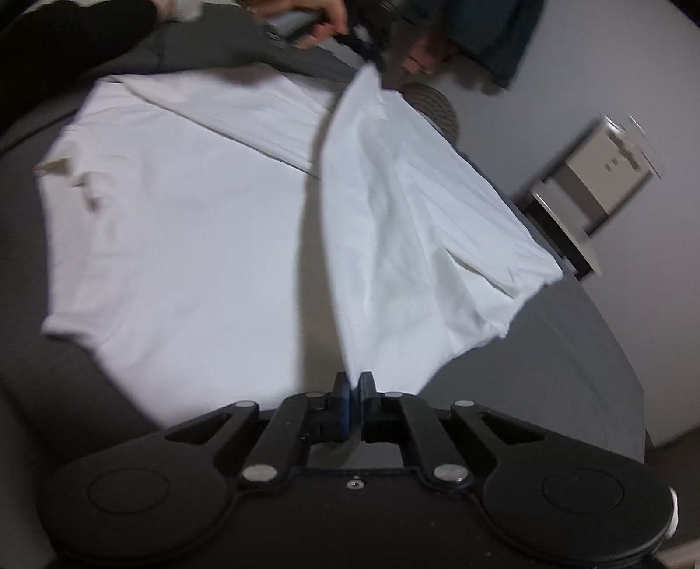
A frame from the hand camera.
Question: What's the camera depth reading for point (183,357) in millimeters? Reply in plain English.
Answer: It's 152 mm away.

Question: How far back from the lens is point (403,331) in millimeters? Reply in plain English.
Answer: Looks like 183 mm.

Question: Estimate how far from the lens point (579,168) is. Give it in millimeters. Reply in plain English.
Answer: Its depth is about 1149 mm.

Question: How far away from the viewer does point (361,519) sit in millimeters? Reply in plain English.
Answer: I'd estimate 48 mm.

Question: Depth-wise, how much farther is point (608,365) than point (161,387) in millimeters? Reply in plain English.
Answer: Around 301 mm, I think.

